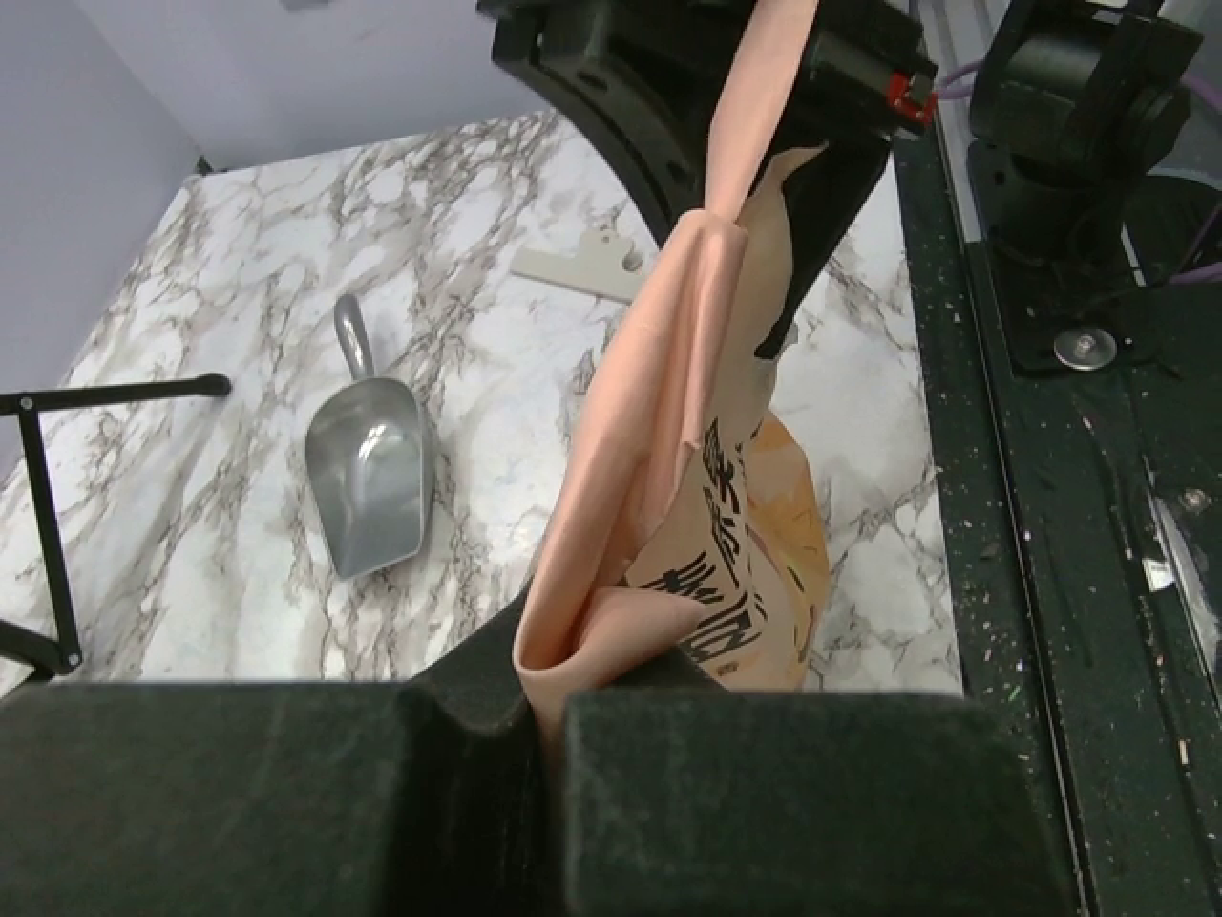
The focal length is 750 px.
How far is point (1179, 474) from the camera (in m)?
0.358
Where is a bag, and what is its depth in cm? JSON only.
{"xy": [669, 482], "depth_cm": 10.5}
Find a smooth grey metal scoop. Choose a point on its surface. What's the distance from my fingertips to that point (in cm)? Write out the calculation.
Where the fingertips would meet: at (584, 562), depth: about 14.9 cm
Smooth grey metal scoop: at (367, 440), depth: about 50.6 cm
Ahead = object depth - fingertip depth = 50.6 - 14.9 = 35.7 cm
Right of the fingertips: about -16.2 cm
Down from the fingertips: about -3.7 cm
Straight-line distance = sqrt(ahead^2 + right^2 + down^2) = sqrt(35.7^2 + (-16.2)^2 + (-3.7)^2) = 39.4 cm
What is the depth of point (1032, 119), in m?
0.355
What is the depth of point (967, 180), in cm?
50.1
